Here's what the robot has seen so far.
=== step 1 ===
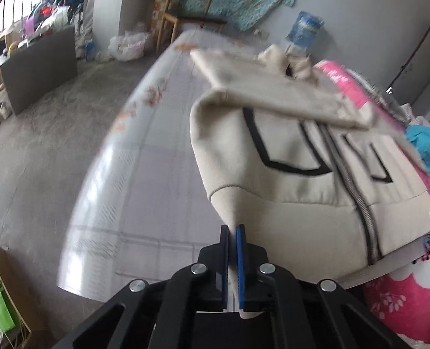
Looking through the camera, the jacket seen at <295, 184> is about 22.3 centimeters away.
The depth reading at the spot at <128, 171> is 19.1 centimeters.
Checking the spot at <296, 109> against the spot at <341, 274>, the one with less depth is the spot at <341, 274>.
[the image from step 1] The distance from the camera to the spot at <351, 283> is 16.6 centimeters.
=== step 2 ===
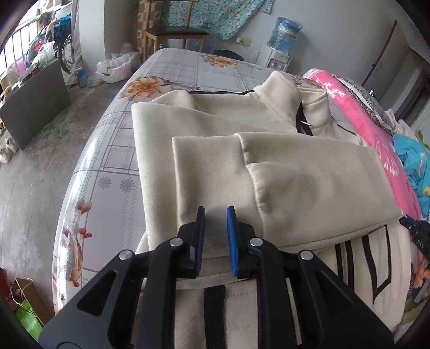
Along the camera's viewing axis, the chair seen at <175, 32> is 79.3 centimeters out.
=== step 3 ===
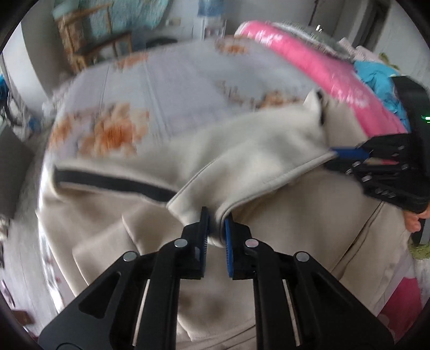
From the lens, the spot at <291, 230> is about 13.6 centimeters away.
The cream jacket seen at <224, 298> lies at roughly 10.3 centimeters from the camera.
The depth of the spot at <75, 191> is 12.4 centimeters.
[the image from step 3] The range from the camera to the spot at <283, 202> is 14.9 centimeters.
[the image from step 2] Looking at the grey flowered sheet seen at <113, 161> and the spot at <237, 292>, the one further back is the grey flowered sheet seen at <113, 161>.
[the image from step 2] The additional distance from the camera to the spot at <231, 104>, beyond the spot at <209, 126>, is 4.7 centimeters.
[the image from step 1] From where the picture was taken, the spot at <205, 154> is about 20.9 centimeters away.
